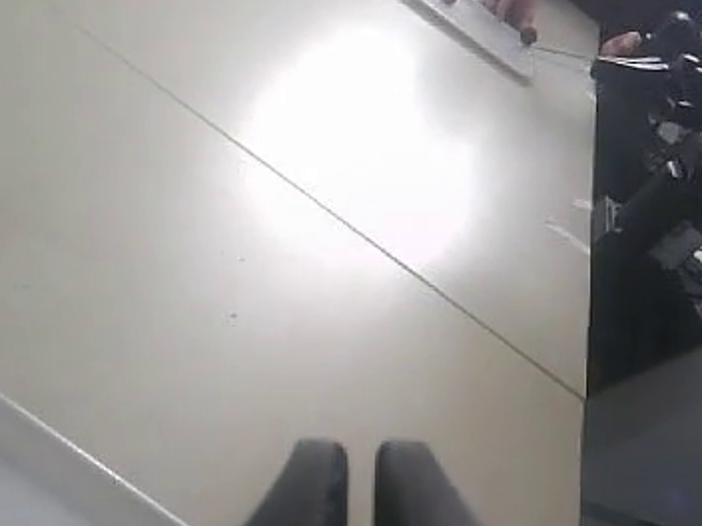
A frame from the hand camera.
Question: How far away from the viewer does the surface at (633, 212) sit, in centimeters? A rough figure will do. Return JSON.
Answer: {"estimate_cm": 112}

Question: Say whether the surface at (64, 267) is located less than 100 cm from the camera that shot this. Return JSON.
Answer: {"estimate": true}

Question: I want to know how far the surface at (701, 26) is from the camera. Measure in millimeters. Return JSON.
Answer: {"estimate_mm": 1108}

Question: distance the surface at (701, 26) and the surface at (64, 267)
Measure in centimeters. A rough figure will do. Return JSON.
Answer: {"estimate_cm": 81}

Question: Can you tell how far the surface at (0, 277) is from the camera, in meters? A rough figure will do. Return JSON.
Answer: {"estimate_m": 0.56}

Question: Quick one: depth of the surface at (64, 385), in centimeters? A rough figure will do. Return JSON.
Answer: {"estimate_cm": 53}

